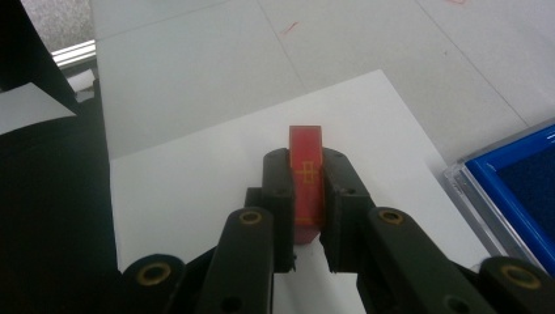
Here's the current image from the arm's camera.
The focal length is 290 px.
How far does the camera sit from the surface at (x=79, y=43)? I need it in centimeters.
106.8 cm.
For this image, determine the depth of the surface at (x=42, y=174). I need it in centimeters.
14.4 cm.
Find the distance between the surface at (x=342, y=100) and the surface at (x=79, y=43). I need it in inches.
50.0 in.
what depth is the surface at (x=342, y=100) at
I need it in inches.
5.9 in.
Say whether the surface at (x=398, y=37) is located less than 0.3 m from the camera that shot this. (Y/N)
Y.
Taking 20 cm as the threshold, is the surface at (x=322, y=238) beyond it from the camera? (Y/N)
N.
